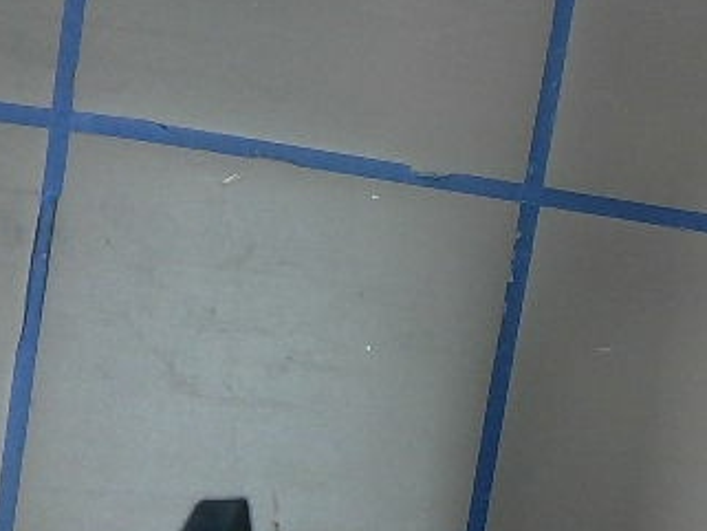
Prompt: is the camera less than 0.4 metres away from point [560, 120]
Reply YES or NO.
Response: NO.

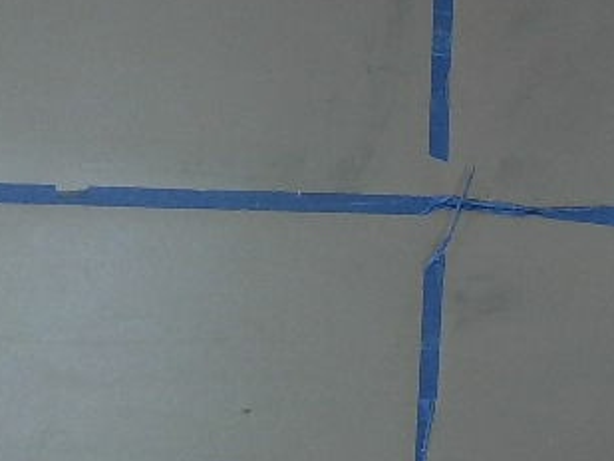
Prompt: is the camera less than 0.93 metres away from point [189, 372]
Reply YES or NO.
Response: YES.

